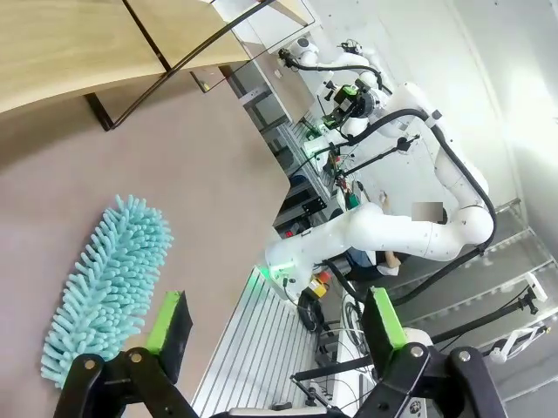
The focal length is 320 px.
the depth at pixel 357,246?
0.90 m
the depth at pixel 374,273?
2.63 m
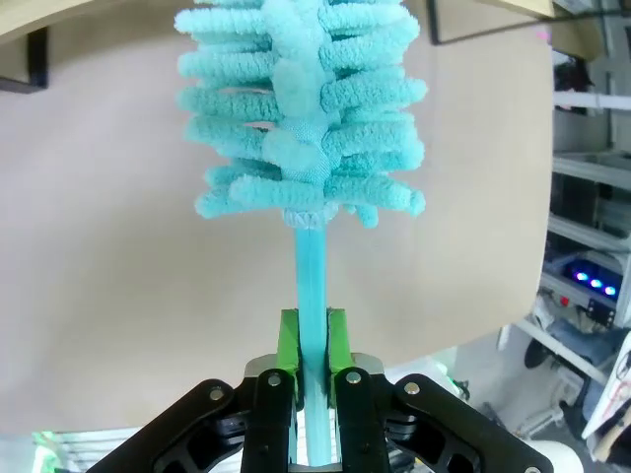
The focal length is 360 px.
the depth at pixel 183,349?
0.36 m
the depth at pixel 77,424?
0.35 m
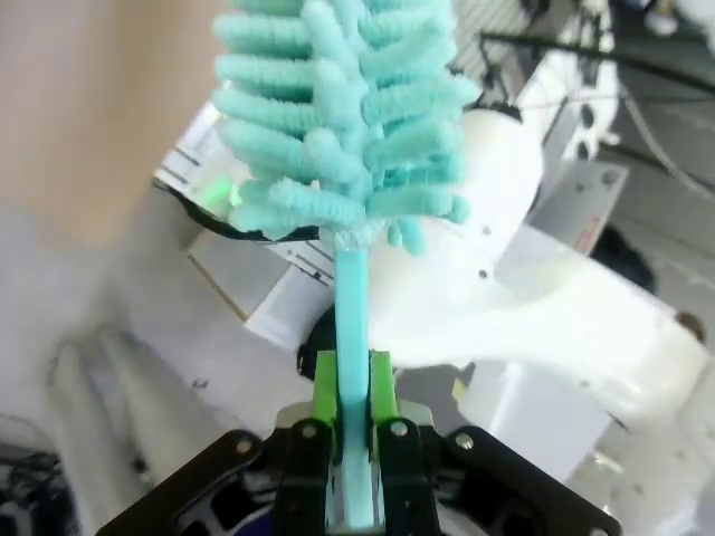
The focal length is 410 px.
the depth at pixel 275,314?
1.11 m
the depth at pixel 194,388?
1.66 m
